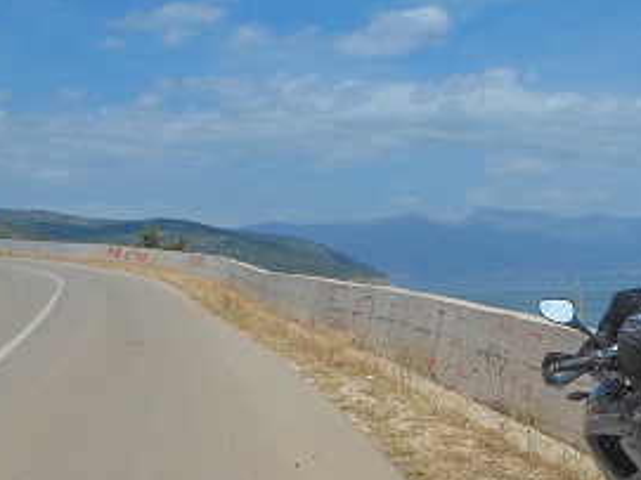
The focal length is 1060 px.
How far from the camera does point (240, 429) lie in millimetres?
9943

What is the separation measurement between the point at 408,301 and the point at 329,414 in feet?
14.7

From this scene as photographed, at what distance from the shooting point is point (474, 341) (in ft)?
39.5

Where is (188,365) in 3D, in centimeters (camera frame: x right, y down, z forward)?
(-181, 176, 1506)

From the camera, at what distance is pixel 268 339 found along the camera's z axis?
63.9ft

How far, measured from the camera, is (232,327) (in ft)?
73.5

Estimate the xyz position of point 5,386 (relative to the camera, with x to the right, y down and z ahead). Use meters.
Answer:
(-3.55, 1.70, 12.69)

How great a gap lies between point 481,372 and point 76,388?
15.1 ft

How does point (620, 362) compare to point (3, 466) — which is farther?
point (3, 466)

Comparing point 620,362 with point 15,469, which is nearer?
point 620,362

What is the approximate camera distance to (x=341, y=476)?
798 centimetres

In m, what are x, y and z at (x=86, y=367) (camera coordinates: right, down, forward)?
(-3.06, 1.72, 14.57)

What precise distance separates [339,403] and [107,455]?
369 centimetres

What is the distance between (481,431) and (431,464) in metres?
1.56

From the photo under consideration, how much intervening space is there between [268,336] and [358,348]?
283 cm

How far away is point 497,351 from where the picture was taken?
11.2 metres

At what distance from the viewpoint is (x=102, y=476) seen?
788 centimetres

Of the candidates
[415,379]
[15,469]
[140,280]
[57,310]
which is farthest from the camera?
[140,280]

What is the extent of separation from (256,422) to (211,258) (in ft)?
107

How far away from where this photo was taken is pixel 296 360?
52.7 feet

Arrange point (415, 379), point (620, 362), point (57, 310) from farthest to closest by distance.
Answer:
point (57, 310) > point (415, 379) > point (620, 362)

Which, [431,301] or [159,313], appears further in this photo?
[159,313]

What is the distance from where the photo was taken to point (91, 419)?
10.4m
